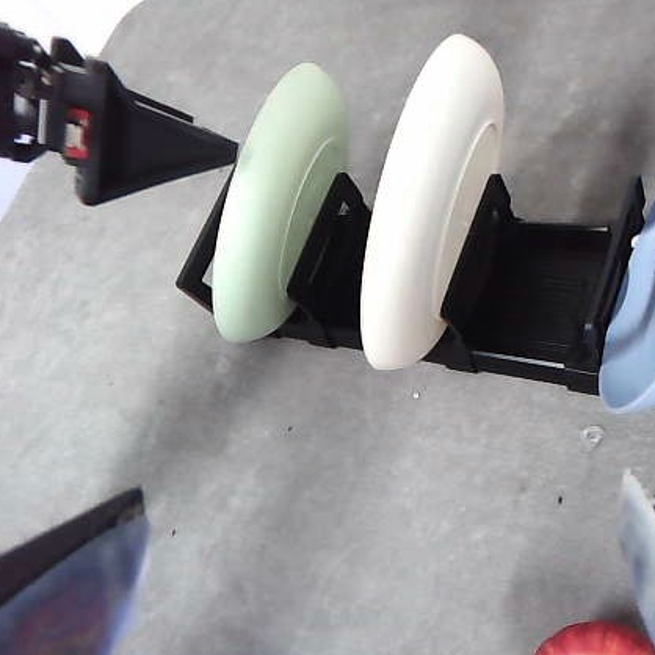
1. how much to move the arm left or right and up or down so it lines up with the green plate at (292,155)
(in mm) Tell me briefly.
Just 60 mm left and 39 mm up.
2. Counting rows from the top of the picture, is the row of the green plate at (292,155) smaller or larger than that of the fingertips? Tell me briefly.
The row number is smaller for the green plate at (292,155).
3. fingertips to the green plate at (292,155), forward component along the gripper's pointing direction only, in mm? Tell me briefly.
Roughly 343 mm.
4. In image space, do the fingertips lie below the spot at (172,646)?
No.
